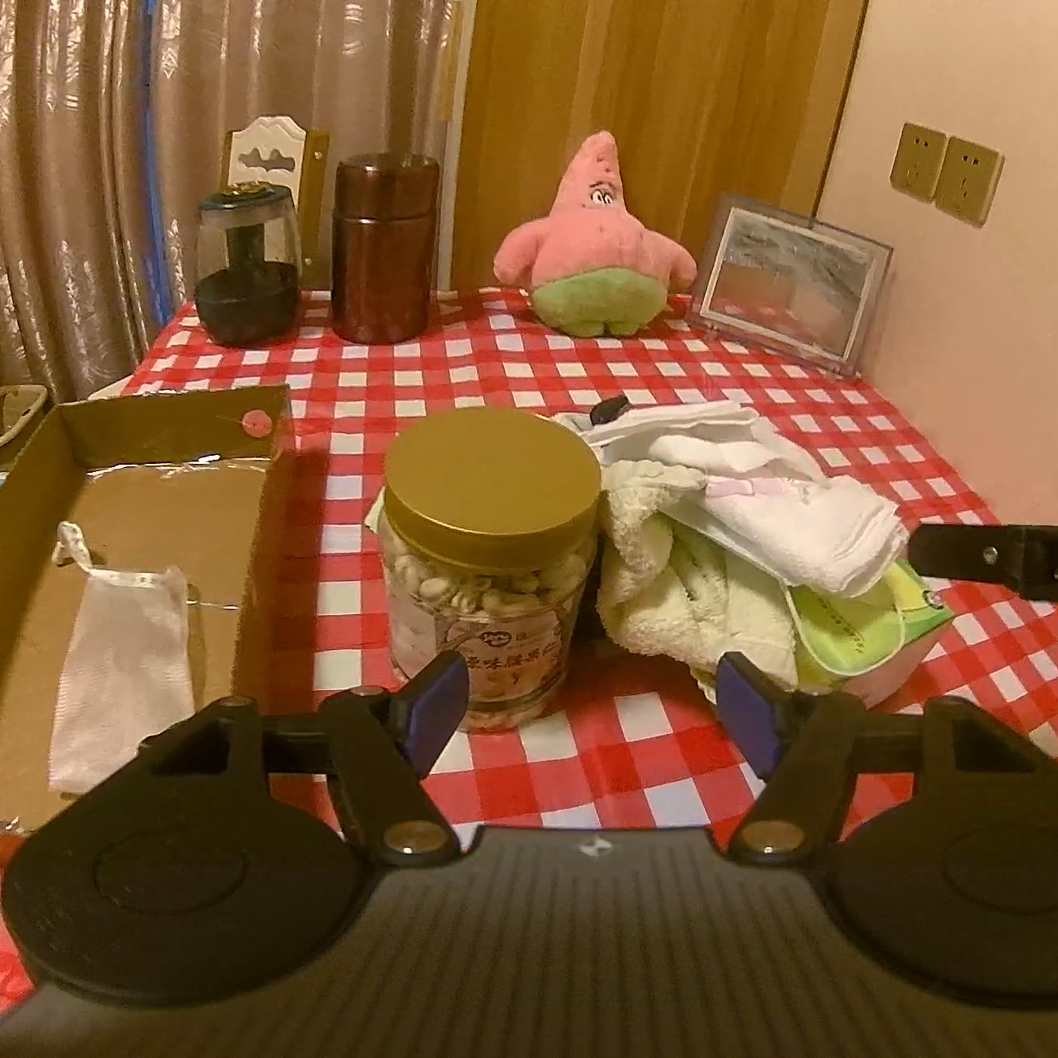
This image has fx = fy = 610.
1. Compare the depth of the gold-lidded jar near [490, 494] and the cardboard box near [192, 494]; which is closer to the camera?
Of the gold-lidded jar near [490, 494] and the cardboard box near [192, 494], the camera is closer to the gold-lidded jar.
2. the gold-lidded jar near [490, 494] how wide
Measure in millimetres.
For the gold-lidded jar near [490, 494], the width is 90 millimetres.
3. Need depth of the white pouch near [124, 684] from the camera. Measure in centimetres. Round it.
The range from the camera to the white pouch near [124, 684] is 25 centimetres.
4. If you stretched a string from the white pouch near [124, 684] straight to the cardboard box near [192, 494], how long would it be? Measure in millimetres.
The white pouch near [124, 684] and the cardboard box near [192, 494] sit about 186 millimetres from each other.
